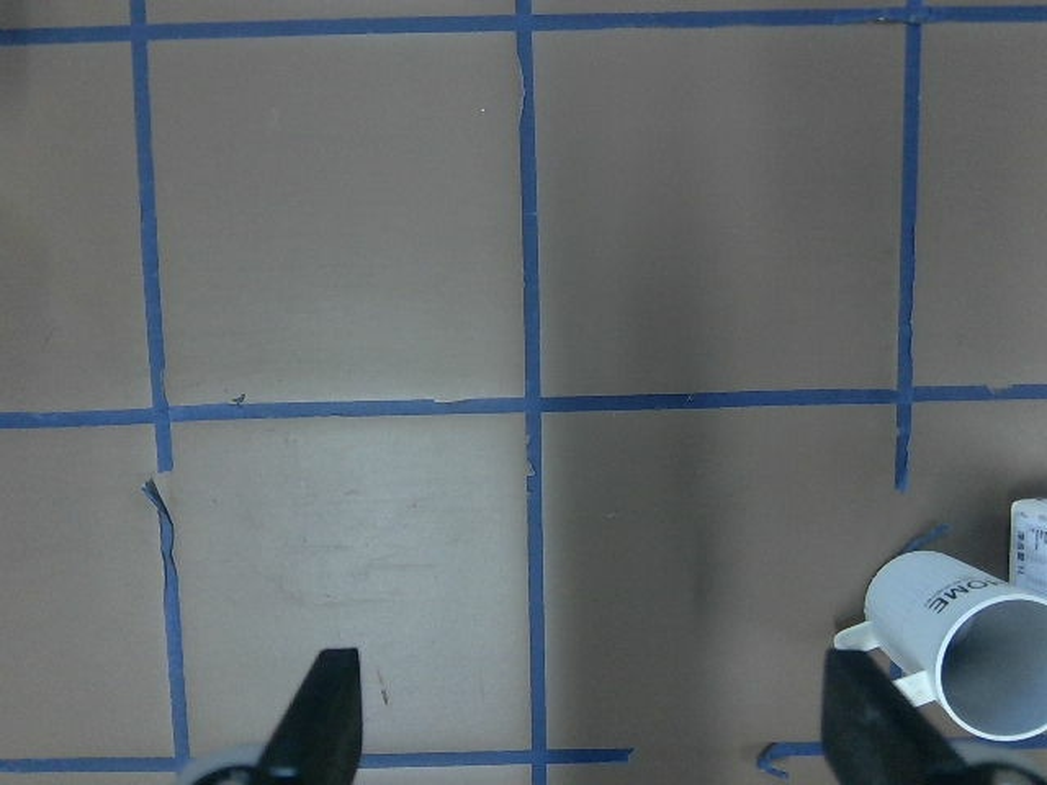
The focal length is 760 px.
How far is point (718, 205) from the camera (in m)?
0.482
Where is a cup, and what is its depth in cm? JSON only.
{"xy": [936, 645], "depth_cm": 41.3}
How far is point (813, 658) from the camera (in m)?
0.509
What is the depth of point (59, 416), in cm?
49.2
